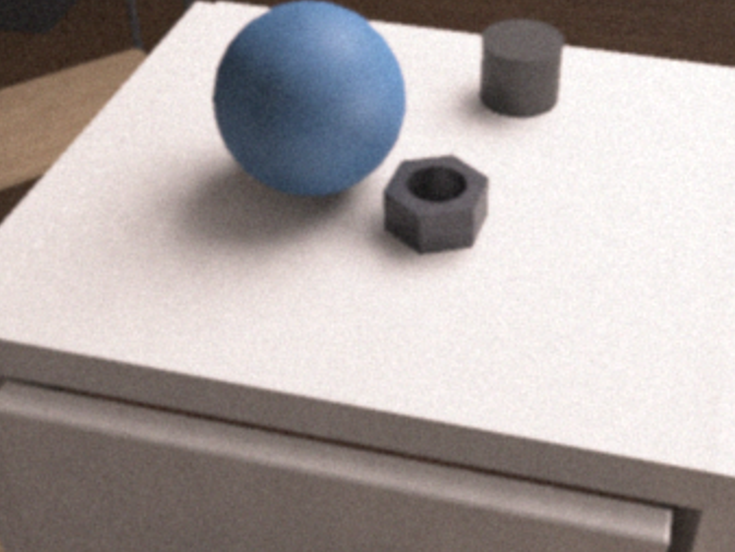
* **spatial distance the cylinder @ x=520, y=68 to the ball @ x=308, y=99 (m):** 0.103
* **estimated depth of the ball @ x=308, y=99 (m):** 0.360
* **depth to the nut @ x=437, y=219 (m):** 0.371
